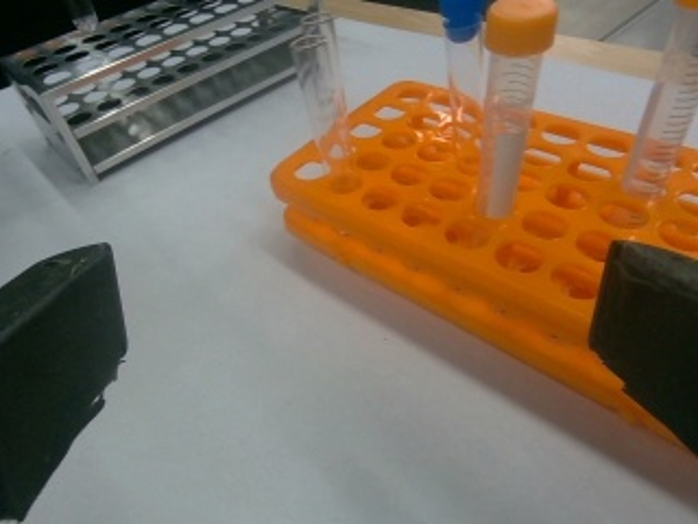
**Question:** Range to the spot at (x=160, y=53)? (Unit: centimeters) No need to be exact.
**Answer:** 35cm.

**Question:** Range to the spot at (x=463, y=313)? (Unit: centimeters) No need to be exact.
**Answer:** 21cm.

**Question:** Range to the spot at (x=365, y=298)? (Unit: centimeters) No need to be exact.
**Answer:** 24cm.

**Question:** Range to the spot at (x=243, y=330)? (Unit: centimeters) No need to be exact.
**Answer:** 24cm.

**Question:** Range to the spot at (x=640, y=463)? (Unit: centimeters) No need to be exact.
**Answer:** 18cm.

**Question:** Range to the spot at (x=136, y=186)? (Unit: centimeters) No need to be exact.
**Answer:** 34cm.

